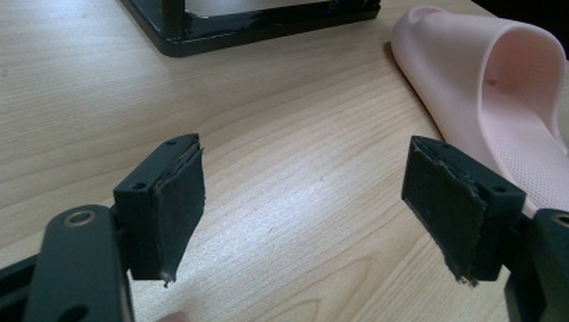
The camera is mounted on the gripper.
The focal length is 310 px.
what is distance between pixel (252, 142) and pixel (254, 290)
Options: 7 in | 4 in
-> 4 in
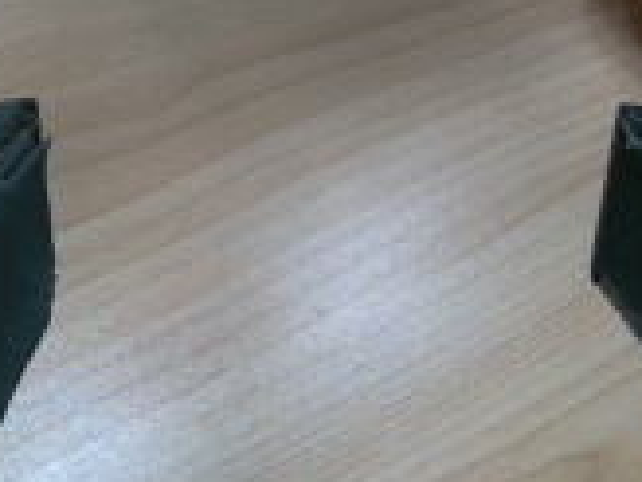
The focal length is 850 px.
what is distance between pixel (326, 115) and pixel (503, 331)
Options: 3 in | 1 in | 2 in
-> 3 in
